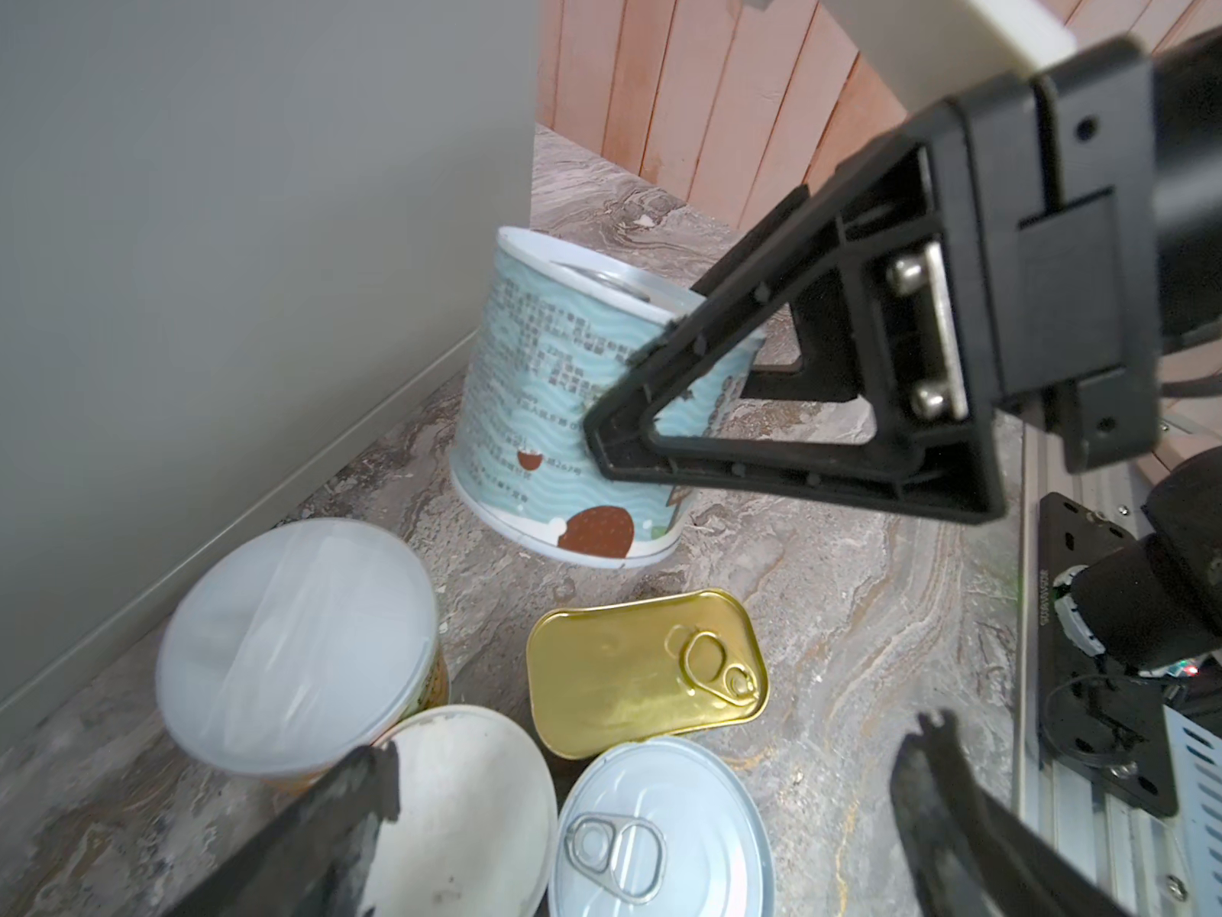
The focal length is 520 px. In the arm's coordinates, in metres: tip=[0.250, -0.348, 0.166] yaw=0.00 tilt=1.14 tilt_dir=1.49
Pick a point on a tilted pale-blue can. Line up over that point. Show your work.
Tilted pale-blue can: at (552, 413)
Where the gripper would land: (577, 832)
Offset right in the image: about -0.021 m
Offset up in the image: about 0.065 m
Image right, in the arm's axes = (cos(yaw), sin(yaw)) = (cos(0.00), sin(0.00)) = (1.000, 0.000)
Image up, in the arm's axes = (-sin(yaw), cos(yaw)) = (0.000, 1.000)
Move = offset right * image right + offset up * image up = -0.021 * (1.000, 0.000) + 0.065 * (0.000, 1.000) = (-0.021, 0.065) m
Target = tip + move = (0.250, -0.348) + (-0.021, 0.065) = (0.229, -0.283) m
Length of the move = sqrt((-0.021)^2 + 0.065^2) = 0.068 m
Already lined up (within 0.02 m)? 0.068 >= 0.02, so no
